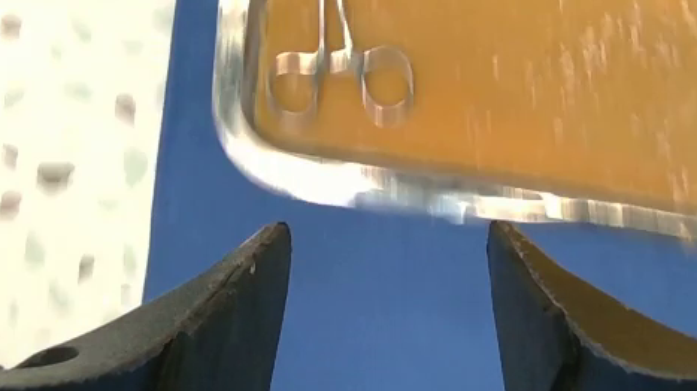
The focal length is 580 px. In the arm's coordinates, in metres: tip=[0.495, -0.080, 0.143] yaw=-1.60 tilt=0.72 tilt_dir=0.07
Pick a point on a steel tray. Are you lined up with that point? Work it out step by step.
Steel tray: pixel (578, 24)
Where the gripper would land if lowered vertically: (422, 158)
Gap right in the image ≈ 0.065 m
Gap up in the image ≈ 0.058 m
Image right, in the arm's axes = (cos(yaw), sin(yaw)) = (cos(-1.60), sin(-1.60)) = (-0.029, -1.000)
Image up, in the arm's axes = (-sin(yaw), cos(yaw)) = (1.000, -0.029)
Move = gap right × image right + gap up × image up = 0.065 × (-0.029, -1.000) + 0.058 × (1.000, -0.029) = (0.056, -0.067) m
Target = tip + move = (0.495, -0.080) + (0.056, -0.067) = (0.551, -0.147) m
Length of the move = √(0.056² + (-0.067)²) = 0.087 m
Lined up (within 0.02 m)? 0.087 ≥ 0.02, so no
